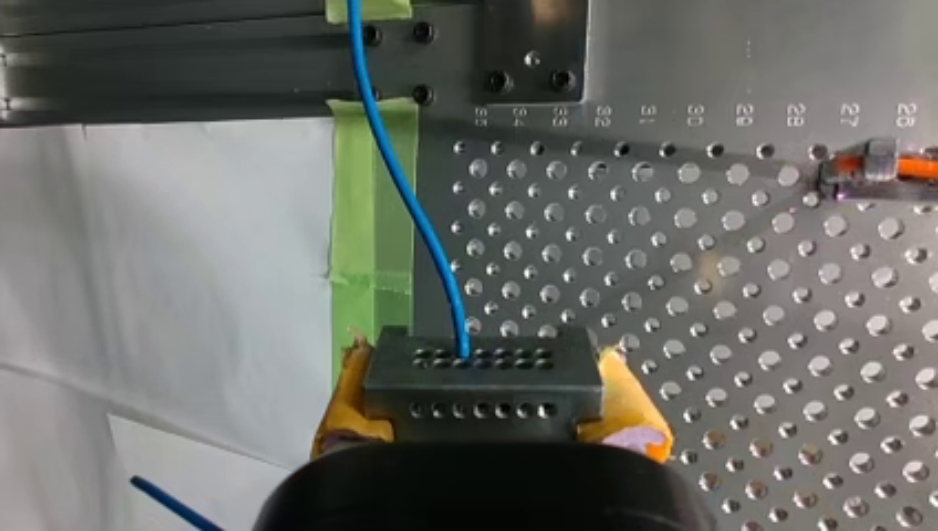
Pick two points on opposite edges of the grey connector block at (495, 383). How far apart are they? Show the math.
Actual size ≈ 4.0 cm
Opposite edges: (363, 383), (600, 383)
Apparent size = 600 − 363 = 237 px
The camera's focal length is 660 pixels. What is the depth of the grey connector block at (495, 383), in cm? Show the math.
Depth = focal length × actual size ÷ apparent size = 660 × 4.0 ÷ 237 = 11.1 cm
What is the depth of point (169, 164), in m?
0.409
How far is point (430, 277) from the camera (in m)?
0.350
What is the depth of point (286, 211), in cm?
37.9
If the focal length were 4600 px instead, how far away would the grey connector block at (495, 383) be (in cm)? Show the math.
Depth = focal length × actual size ÷ apparent size = 4600 × 4.0 ÷ 237 = 77.6 cm
